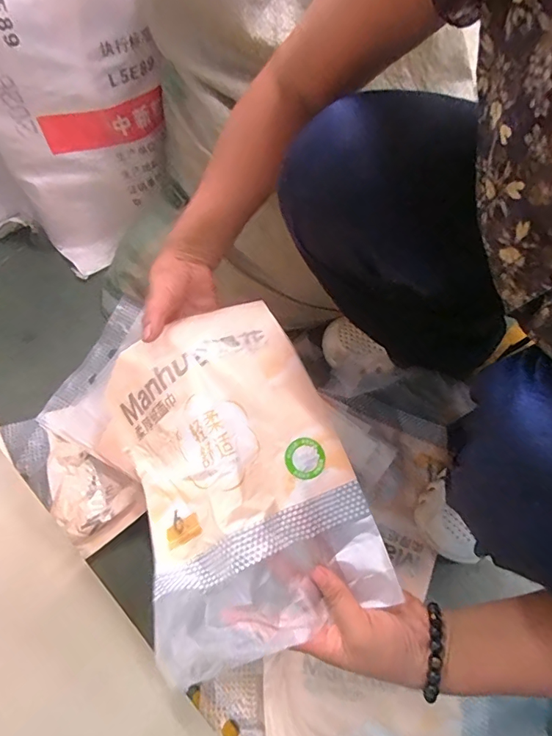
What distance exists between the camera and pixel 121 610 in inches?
21.19

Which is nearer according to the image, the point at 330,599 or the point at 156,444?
the point at 330,599

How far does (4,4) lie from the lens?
0.52 m

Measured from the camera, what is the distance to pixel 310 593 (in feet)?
1.24

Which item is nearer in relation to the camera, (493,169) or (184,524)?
(493,169)

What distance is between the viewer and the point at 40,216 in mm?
717

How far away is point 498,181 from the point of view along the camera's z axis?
0.27 meters

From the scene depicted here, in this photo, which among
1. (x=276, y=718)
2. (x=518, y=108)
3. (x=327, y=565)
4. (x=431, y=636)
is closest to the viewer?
(x=518, y=108)

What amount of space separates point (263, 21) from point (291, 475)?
0.45 meters

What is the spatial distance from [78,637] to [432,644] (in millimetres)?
402

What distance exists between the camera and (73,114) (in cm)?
61.2

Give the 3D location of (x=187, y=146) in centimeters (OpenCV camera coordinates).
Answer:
(-11.2, -28.1, 56.2)

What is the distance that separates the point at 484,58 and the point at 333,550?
0.38m

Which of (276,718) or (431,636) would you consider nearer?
(431,636)

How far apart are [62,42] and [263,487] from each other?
23.14 inches

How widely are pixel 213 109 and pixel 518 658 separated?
590mm

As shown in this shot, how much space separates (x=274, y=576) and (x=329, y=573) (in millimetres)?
47

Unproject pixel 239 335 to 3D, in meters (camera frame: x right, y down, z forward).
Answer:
(-0.037, -0.033, 0.452)

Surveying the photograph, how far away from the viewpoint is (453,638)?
13.47 inches

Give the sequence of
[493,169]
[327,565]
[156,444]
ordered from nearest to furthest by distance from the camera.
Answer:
1. [493,169]
2. [327,565]
3. [156,444]

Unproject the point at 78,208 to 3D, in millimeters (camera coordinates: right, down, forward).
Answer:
(-318, -256, 713)

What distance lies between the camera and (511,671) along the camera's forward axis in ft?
1.01

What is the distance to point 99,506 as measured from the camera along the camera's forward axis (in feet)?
1.95
